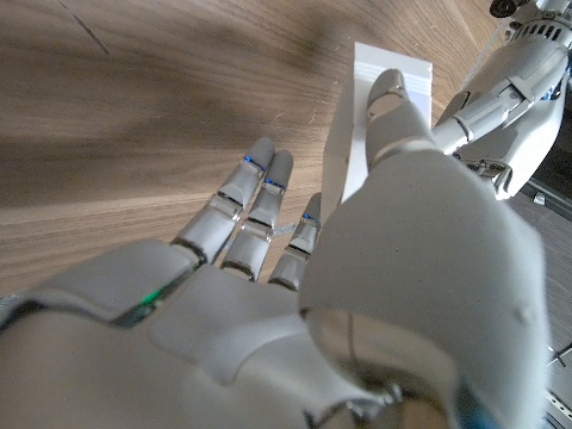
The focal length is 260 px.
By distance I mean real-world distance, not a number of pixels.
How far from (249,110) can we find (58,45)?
0.453 ft

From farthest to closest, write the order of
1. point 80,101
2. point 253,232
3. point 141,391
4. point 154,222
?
point 154,222 > point 80,101 > point 253,232 > point 141,391

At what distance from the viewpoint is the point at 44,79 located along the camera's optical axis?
0.534 ft

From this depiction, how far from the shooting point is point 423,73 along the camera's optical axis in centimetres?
12.9

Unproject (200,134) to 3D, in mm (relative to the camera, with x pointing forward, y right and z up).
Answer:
(244, -75, 66)

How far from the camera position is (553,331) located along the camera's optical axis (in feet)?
5.312

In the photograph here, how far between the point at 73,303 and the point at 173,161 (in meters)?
0.199

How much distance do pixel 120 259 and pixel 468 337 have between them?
8.2cm

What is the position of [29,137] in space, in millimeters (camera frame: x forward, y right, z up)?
(173, -156, 43)

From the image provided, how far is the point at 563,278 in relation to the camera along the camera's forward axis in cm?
157.9

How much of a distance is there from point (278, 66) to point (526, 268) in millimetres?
254

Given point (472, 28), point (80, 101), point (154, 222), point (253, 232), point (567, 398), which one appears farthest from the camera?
point (567, 398)

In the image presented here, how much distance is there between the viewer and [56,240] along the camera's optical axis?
0.217 metres

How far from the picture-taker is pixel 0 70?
15.1 cm

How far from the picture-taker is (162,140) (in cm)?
22.5

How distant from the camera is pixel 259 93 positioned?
25.9 cm

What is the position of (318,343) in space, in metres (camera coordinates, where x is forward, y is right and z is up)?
(0.059, 0.008, -0.027)

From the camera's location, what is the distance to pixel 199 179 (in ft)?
0.889

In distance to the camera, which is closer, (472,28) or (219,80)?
(219,80)

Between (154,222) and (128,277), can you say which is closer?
(128,277)

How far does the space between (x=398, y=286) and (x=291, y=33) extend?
0.829 ft
